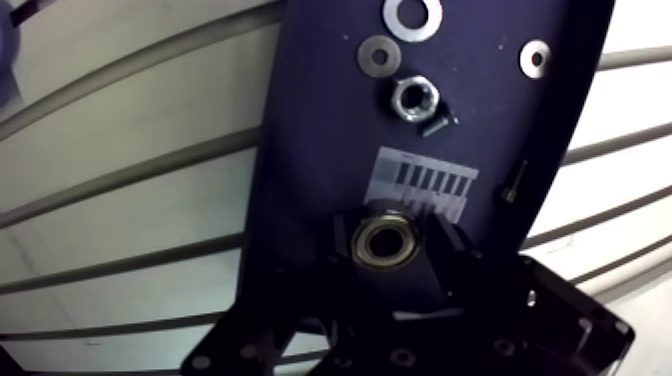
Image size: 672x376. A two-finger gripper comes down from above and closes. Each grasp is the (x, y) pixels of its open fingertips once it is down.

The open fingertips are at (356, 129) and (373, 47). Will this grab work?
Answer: No

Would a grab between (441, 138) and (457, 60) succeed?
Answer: No

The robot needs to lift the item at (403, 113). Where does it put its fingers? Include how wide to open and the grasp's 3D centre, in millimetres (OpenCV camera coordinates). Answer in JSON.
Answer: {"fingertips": [[383, 164], [428, 19]], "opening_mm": 65, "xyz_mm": [34, -40, 151]}

